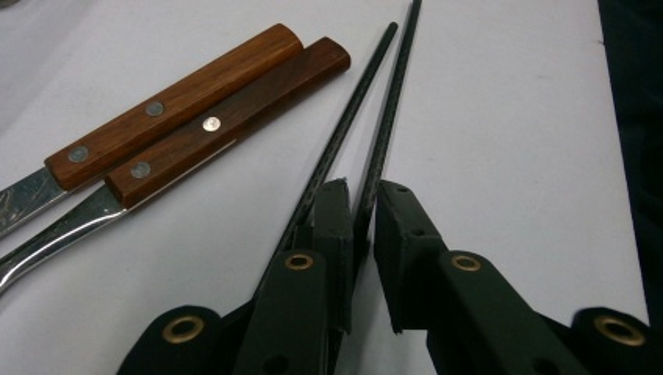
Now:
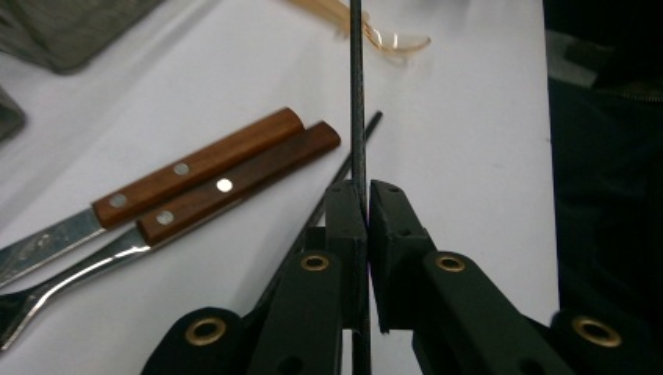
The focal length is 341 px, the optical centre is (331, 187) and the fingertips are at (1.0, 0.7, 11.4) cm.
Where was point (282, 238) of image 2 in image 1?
[290, 184]
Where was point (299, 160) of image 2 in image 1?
[302, 86]
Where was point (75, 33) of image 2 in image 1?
out of view
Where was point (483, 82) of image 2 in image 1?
out of view
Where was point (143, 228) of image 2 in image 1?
[114, 187]
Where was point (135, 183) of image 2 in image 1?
[97, 131]
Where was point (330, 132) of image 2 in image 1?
[337, 48]
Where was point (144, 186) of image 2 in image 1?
[110, 134]
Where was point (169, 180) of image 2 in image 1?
[140, 124]
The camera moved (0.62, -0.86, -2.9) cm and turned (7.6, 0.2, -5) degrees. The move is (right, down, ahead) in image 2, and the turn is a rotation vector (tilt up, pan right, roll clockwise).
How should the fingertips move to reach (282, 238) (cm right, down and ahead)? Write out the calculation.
In image 1: (290, 184)
Lens distortion: small
Without the rotation = (290, 184) rotated by (-7.6, -0.2, 5) degrees = (287, 226)
Disparity in y = 226 − 238 = -12 px
Pixels from centre = 226 − 187 = 39 px
Depth = (focal length × move down − pixels from centre × move ahead) ÷ disparity = (341 × (-0.86) − 39 × (-2.9)) ÷ (-12) = (-293.26 − (-113.1)) ÷ (-12) = -180.16 ÷ (-12) = 15.0 cm
Right of the camera = (x − centre x) × depth ÷ focal length = (282 − 331) × 15.0 ÷ 341 = -2.2 cm
Down from the camera = (y − centre y) × depth ÷ focal length = (238 − 187) × 15.0 ÷ 341 = 2.2 cm
Offset = (right, down, depth) − fingertips = (-2.2, 2.2, 15.0) − (1.0, 0.7, 11.4) = (-3.2, 1.5, 3.6) cm
Between the fingers? no
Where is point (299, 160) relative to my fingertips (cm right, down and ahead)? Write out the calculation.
In image 1: (302, 86)
Lens distortion: small
Without the rotation = (302, 86) rotated by (-7.6, -0.2, 5) degrees = (308, 131)
Disparity in y = 131 − 160 = -29 px
Pixels from centre = 131 − 187 = -56 px
Depth = (focal length × move down − pixels from centre × move ahead) ÷ disparity = (341 × (-0.86) − (-56) × (-2.9)) ÷ (-29) = (-293.26 − 162.4) ÷ (-29) = -455.66 ÷ (-29) = 15.7 cm
Right of the camera = (x − centre x) × depth ÷ focal length = (299 − 331) × 15.7 ÷ 341 = -1.5 cm
Down from the camera = (y − centre y) × depth ÷ focal length = (160 − 187) × 15.7 ÷ 341 = -1.2 cm
Offset = (right, down, depth) − fingertips = (-1.5, -1.2, 15.7) − (1.0, 0.7, 11.4) = (-2.5, -1.9, 4.3) cm
Between the fingers? no
